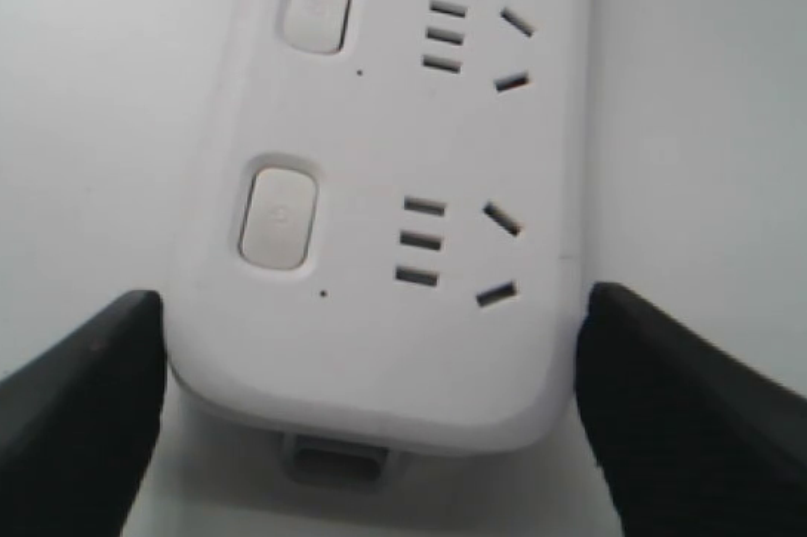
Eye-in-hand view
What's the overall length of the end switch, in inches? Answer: I make the end switch about 0.7 inches.
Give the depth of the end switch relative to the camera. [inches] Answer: It's roughly 4.8 inches from the lens.
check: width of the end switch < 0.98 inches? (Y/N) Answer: Y
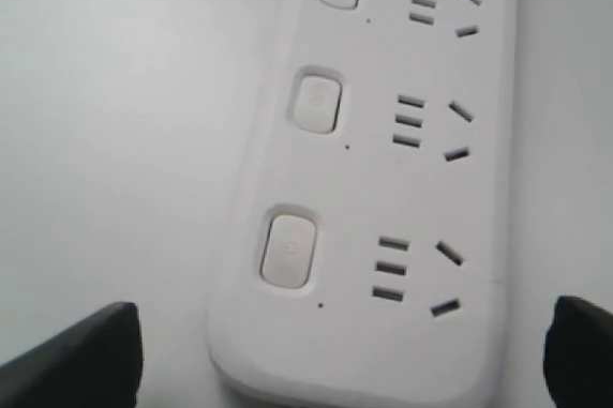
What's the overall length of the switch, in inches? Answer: I make the switch about 0.8 inches.
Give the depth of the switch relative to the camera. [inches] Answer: It's roughly 4.9 inches from the lens.
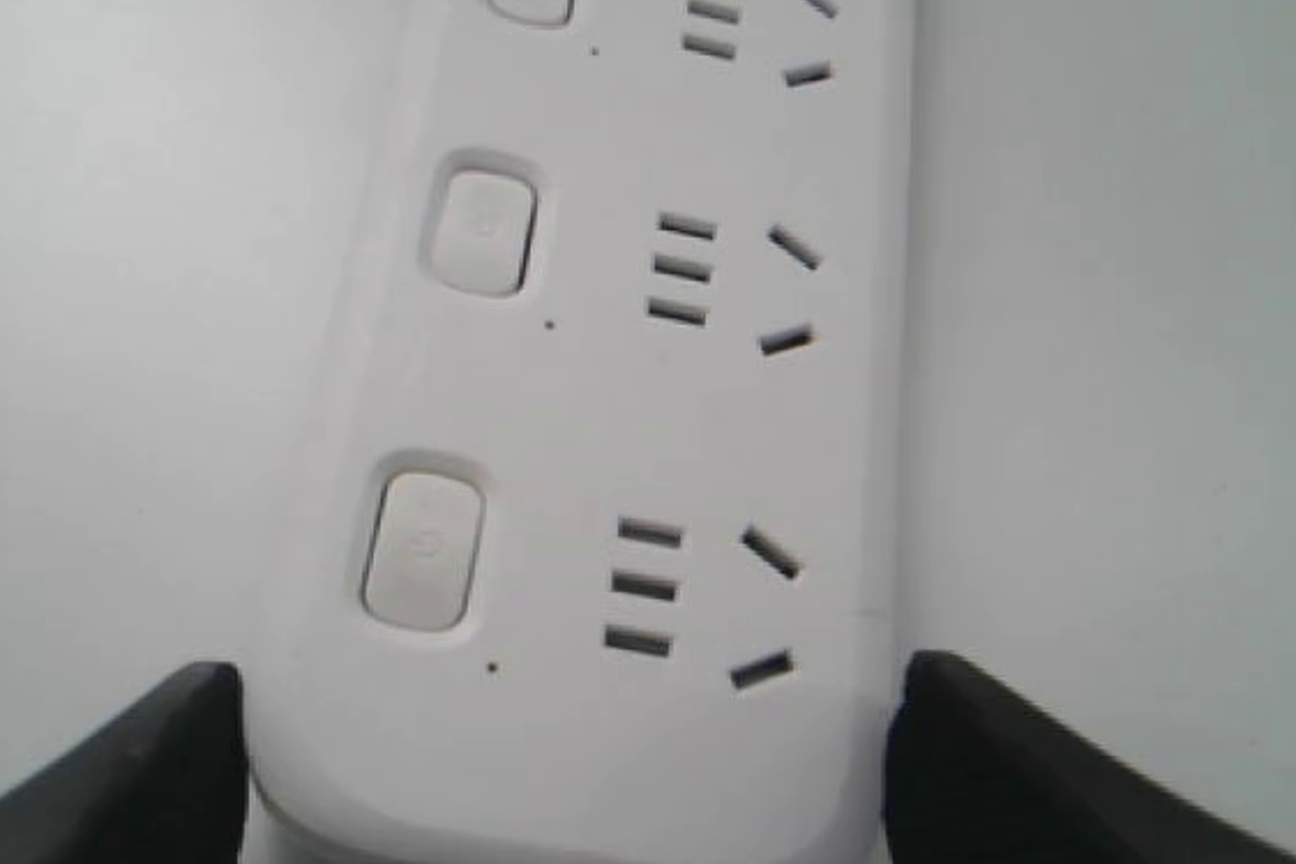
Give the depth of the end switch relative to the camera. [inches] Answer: It's roughly 4.9 inches from the lens.
